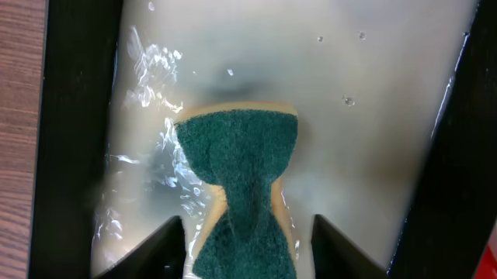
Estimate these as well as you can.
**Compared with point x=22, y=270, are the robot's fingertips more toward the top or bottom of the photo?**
top

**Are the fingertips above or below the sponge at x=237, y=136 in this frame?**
below

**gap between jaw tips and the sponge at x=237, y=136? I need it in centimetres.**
3.6

